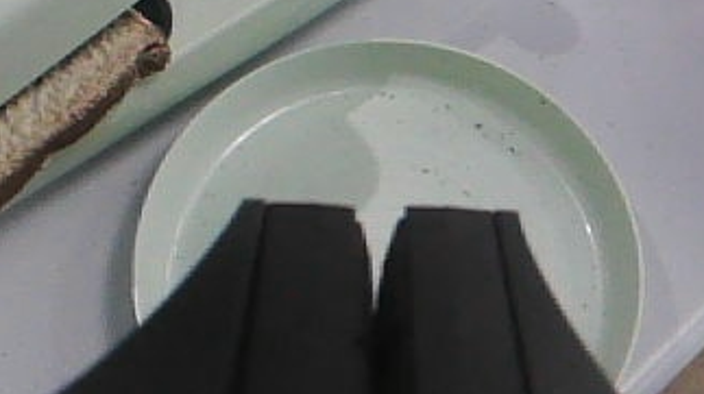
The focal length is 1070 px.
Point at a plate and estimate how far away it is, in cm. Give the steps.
Position in the image: (371, 127)
Endpoints: (162, 165), (634, 226)
Size in pixels = √((634 − 162)² + (226 − 165)²) = 476 px
True size ≈ 18.3 cm
Depth = focal length × true size ÷ size in pixels = 1070 × 18.3 ÷ 476 = 41.1 cm
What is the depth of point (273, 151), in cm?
43.9
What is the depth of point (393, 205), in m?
0.43
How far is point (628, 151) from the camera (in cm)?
45.1
